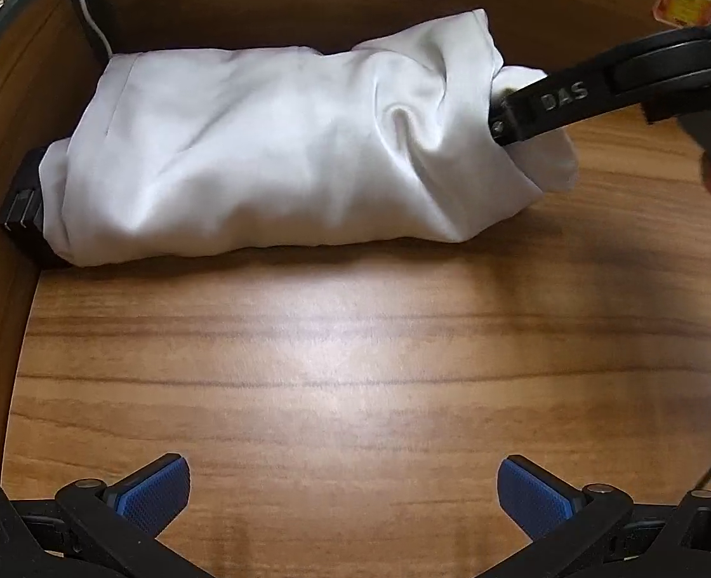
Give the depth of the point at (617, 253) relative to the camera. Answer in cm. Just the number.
27.0
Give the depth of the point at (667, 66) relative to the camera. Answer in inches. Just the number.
4.9
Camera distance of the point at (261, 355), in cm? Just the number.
23.7
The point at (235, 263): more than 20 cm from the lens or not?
Yes.
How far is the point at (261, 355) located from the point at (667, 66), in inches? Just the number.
8.7
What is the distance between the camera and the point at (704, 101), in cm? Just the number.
12.9
